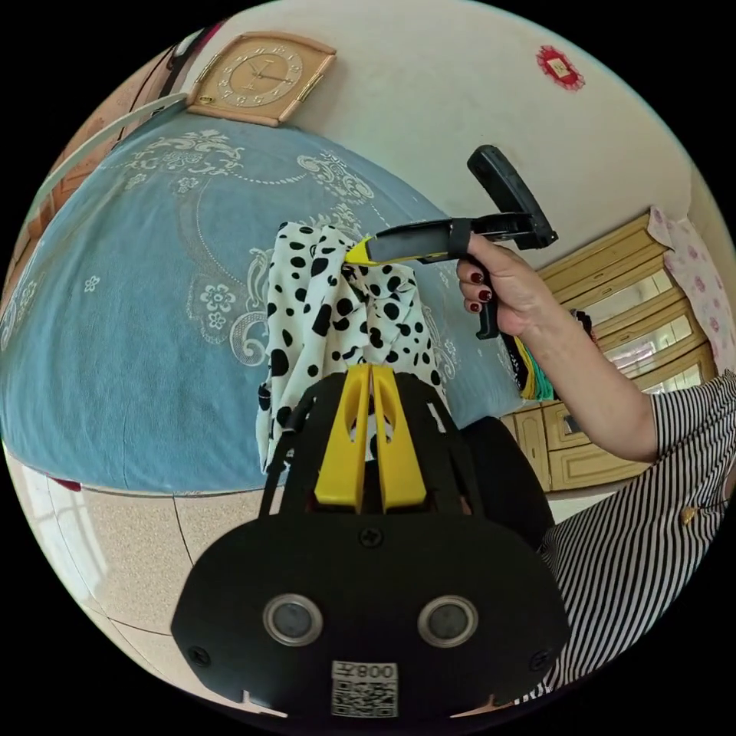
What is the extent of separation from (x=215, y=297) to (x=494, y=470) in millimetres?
622

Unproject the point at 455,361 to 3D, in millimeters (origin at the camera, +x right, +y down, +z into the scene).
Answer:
(214, -34, 517)

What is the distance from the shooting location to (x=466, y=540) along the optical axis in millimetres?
44

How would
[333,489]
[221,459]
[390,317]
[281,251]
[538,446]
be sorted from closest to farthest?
[333,489], [221,459], [281,251], [390,317], [538,446]

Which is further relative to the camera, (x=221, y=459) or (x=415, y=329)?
(x=415, y=329)

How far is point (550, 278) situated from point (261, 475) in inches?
96.46

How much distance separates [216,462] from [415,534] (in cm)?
22.3

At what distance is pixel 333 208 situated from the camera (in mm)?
424

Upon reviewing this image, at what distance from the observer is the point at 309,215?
37.0cm

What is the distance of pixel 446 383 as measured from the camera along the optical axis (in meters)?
0.459

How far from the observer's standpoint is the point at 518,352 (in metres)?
0.789

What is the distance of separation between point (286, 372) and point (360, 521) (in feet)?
0.642

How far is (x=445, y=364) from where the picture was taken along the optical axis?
1.584ft

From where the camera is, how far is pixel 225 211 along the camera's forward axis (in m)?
0.253

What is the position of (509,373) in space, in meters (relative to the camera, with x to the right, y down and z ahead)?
(0.557, -0.005, 0.759)

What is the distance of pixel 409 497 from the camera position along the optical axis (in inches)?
2.43

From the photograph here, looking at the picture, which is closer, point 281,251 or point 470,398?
point 281,251

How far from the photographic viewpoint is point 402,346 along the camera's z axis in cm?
35.3

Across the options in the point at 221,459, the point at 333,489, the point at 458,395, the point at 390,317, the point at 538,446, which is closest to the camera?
the point at 333,489

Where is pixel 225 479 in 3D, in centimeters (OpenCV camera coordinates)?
(-15.7, 11.3, 18.5)

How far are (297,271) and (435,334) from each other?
0.341 meters

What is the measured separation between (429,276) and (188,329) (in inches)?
23.97

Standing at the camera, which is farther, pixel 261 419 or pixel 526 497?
pixel 526 497
